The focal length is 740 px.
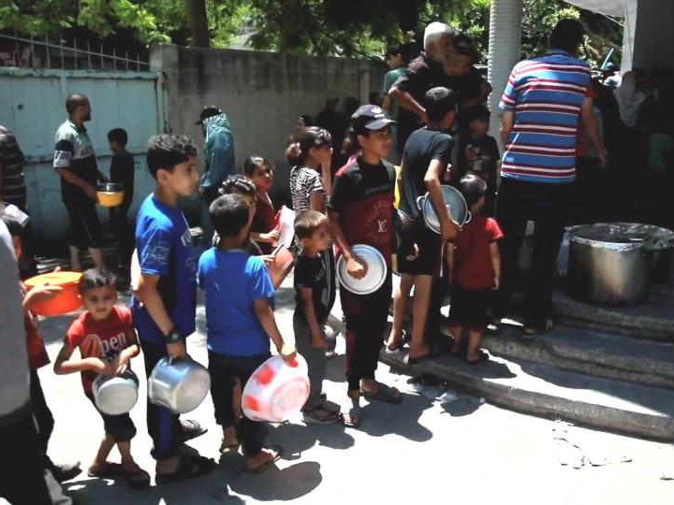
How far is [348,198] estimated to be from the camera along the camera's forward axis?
170 inches

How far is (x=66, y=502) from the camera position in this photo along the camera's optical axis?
11.1 feet

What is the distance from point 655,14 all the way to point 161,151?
795 centimetres

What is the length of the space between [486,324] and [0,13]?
948 cm

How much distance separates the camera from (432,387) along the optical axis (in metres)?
4.87

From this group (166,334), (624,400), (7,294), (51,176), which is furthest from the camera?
(51,176)

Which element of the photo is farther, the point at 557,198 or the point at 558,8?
the point at 558,8

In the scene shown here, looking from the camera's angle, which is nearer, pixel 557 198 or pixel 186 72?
pixel 557 198

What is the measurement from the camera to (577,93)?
4534 millimetres

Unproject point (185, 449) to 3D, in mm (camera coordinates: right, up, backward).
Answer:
(-804, -1051, -3971)

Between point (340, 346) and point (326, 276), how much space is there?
1.42 m

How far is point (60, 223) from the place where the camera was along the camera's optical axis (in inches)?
351

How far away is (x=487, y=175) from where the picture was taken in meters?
5.03

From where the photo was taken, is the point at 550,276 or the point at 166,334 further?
the point at 550,276

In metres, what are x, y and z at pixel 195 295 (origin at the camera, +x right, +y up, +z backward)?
(-0.70, -0.21, -3.71)

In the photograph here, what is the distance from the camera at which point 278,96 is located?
11.4m

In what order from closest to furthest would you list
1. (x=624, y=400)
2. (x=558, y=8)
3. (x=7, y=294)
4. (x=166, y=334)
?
1. (x=7, y=294)
2. (x=166, y=334)
3. (x=624, y=400)
4. (x=558, y=8)

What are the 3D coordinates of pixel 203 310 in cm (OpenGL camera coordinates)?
(-122, -53, -683)

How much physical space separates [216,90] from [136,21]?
7.37 ft

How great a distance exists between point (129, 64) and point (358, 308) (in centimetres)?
766

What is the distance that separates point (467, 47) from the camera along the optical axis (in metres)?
5.38

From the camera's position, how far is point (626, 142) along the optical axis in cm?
803

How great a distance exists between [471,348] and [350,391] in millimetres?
909
